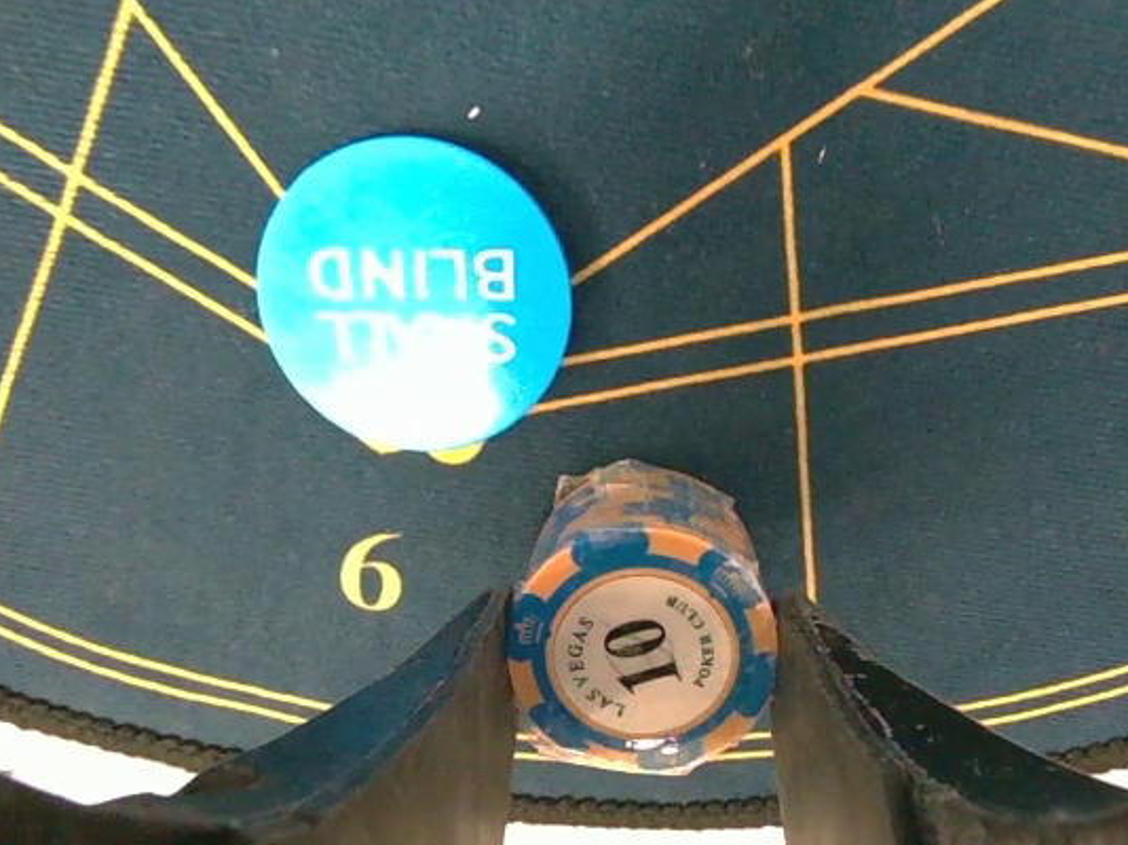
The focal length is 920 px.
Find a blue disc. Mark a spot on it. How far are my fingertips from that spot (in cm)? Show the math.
Where the fingertips would meet: at (643, 611), depth ~ 14.9 cm
Blue disc: at (412, 275), depth ~ 14.4 cm
Ahead = object depth - fingertip depth = 14.4 - 14.9 = -0.5 cm
Right of the fingertips ~ -3.6 cm
Down from the fingertips ~ -5.3 cm
Straight-line distance = sqrt(ahead**2 + right**2 + down**2) = sqrt((-0.5)**2 + (-3.6)**2 + (-5.3)**2) = 6.4 cm
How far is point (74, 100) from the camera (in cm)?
13.9
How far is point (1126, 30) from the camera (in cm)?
13.8
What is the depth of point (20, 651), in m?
0.173
